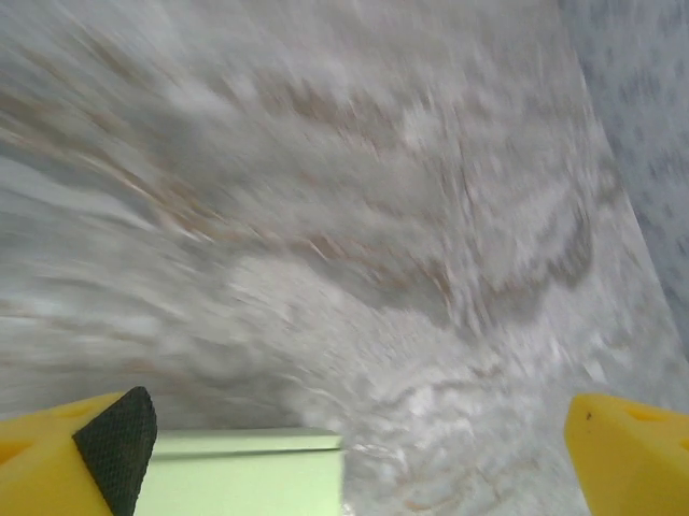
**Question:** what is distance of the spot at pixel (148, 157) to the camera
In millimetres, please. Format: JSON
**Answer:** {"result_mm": 209}

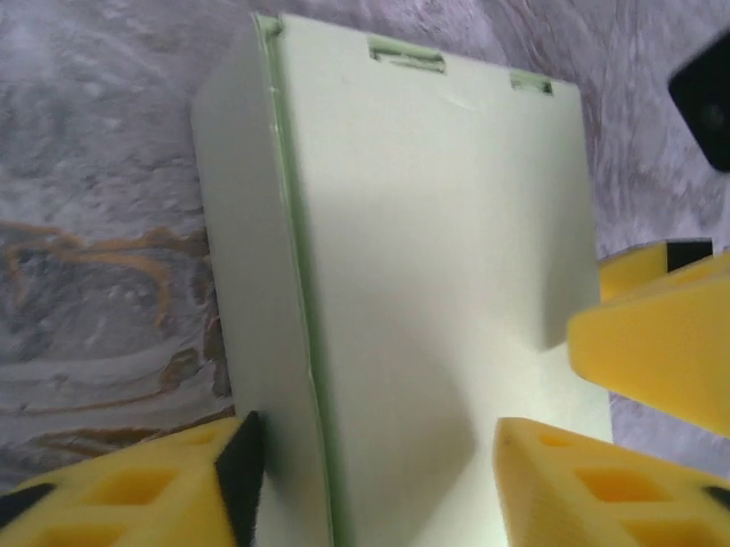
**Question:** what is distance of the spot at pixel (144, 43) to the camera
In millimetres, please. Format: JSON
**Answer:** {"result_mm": 96}

